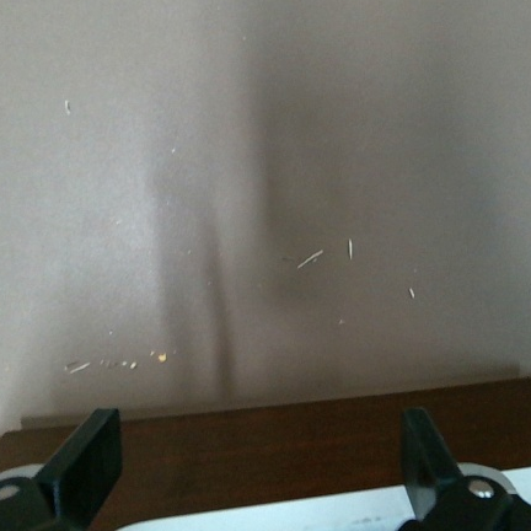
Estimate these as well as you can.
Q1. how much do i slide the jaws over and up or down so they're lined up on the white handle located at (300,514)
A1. 0.5 in to the right, then 1.2 in down.

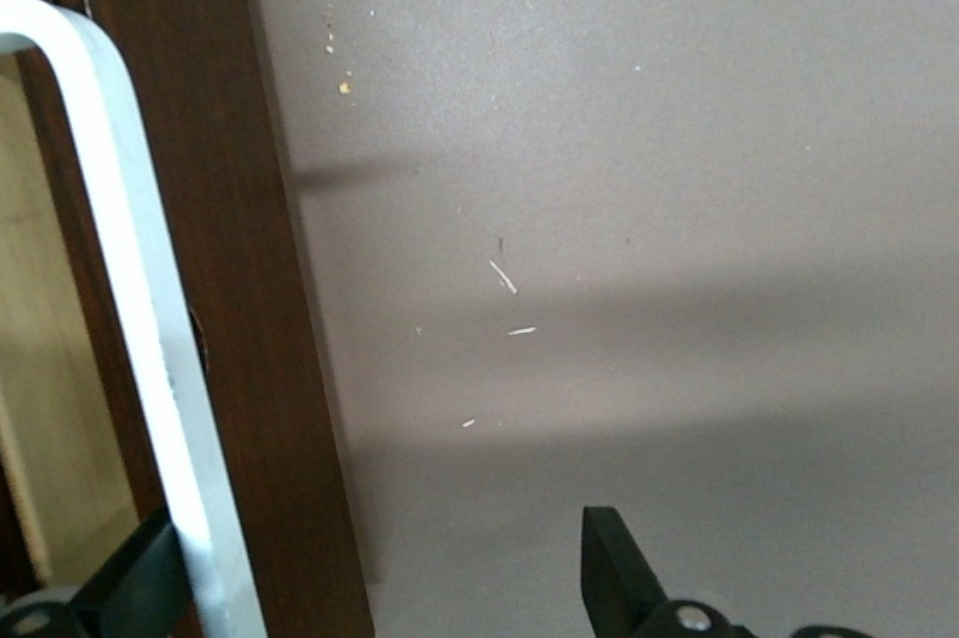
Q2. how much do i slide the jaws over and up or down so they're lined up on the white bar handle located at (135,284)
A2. 1.8 in to the left, then 2.5 in up.

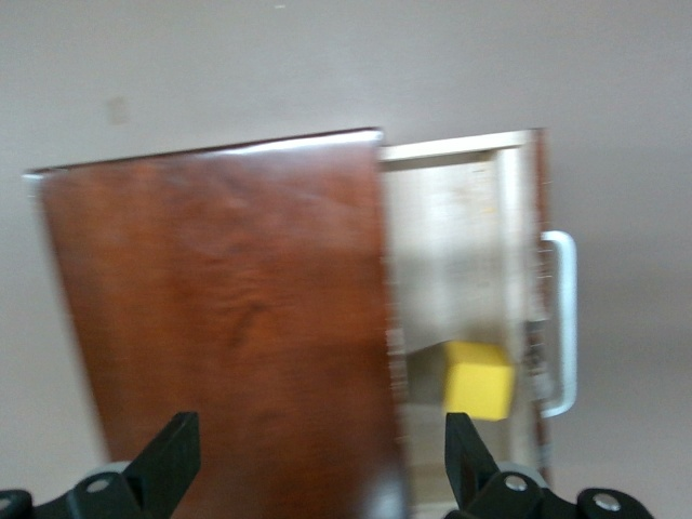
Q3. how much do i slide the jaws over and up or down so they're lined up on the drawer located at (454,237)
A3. 4.0 in to the right, then 2.7 in up.

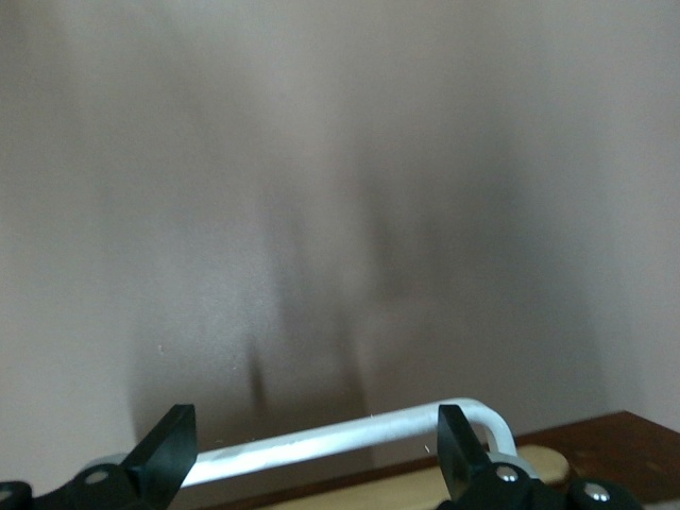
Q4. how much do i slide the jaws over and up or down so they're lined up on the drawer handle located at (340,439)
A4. 0.4 in to the right, then 0.7 in down.

